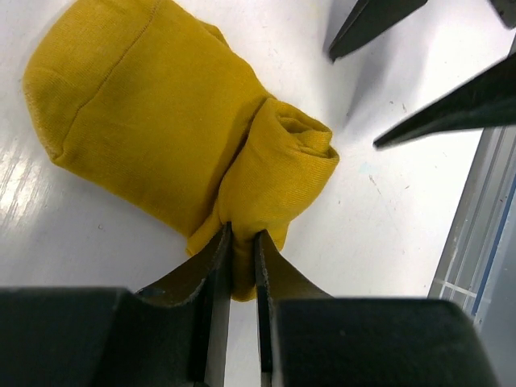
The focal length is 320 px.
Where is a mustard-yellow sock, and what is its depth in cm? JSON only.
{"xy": [143, 104], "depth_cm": 13.1}
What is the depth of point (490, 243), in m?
0.31
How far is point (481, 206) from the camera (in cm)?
29.7
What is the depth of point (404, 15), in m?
0.17
